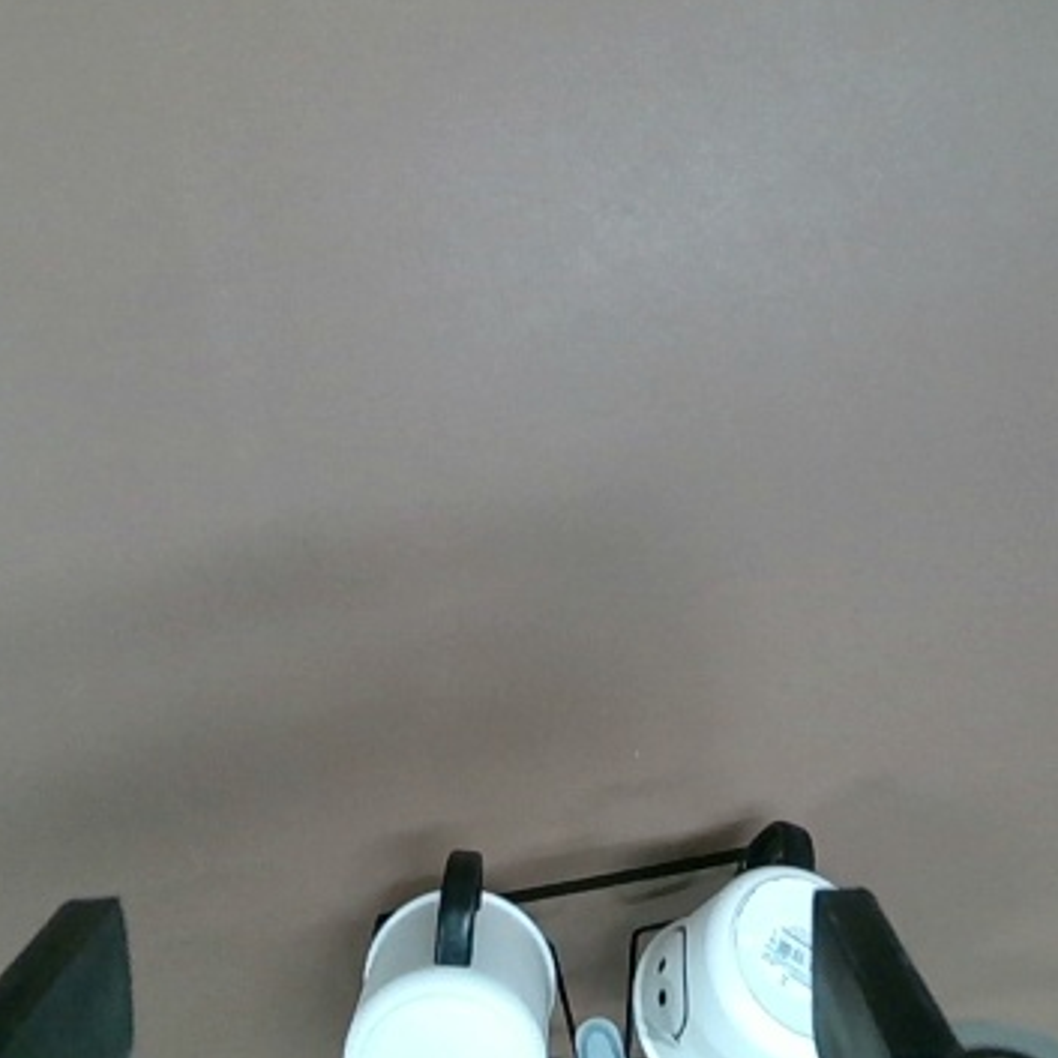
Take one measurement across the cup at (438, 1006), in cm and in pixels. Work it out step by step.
Real size ~ 8.1 cm
Opposite edges: (363, 987), (546, 1034)
Size in pixels = sqrt((546 - 363)**2 + (1034 - 987)**2) = 189 px
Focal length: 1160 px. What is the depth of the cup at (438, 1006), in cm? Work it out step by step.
Distance from the camera = focal length * real size / size in pixels = 1160 * 8.1 / 189 = 49.7 cm
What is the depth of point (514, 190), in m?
0.58
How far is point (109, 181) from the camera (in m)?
0.58
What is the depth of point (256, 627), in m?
0.61
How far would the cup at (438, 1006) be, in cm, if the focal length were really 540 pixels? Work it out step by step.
Distance from the camera = focal length * real size / size in pixels = 540 * 8.1 / 189 = 23.1 cm
